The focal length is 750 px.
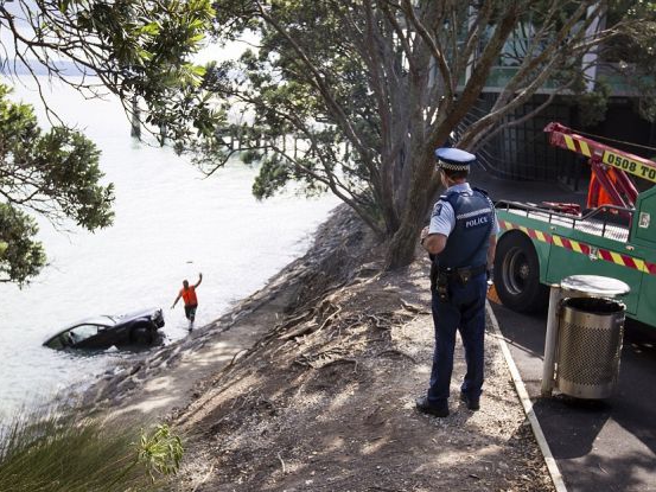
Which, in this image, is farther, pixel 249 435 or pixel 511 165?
pixel 511 165

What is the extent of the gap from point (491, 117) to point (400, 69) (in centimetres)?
1061

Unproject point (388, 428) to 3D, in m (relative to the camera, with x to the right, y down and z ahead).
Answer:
(0.52, 1.57, 6.49)

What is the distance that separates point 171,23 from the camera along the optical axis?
5894mm

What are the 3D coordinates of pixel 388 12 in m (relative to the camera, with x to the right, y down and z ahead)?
(1.03, -3.96, 12.77)

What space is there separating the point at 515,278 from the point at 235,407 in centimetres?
427

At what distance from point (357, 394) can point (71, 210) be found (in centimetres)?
444

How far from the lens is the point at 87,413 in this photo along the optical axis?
8.09 meters

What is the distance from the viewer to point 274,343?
13134mm

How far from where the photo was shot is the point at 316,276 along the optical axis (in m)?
23.3

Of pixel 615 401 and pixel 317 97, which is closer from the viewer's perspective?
pixel 615 401

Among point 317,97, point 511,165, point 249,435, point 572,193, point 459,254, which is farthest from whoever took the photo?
point 511,165

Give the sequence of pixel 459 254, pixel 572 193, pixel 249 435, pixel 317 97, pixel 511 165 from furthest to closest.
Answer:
1. pixel 511 165
2. pixel 572 193
3. pixel 317 97
4. pixel 249 435
5. pixel 459 254

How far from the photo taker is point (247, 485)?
6655 mm

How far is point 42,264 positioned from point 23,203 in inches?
89.2

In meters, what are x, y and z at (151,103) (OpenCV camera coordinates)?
(-1.51, -1.22, 6.47)

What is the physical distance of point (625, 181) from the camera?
10682mm

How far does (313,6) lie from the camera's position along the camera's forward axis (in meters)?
20.6

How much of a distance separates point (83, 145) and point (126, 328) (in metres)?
12.8

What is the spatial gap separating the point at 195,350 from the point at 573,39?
10861mm

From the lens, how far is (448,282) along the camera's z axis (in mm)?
6132

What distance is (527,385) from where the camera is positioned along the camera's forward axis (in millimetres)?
7389

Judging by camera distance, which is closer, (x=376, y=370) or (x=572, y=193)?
(x=376, y=370)
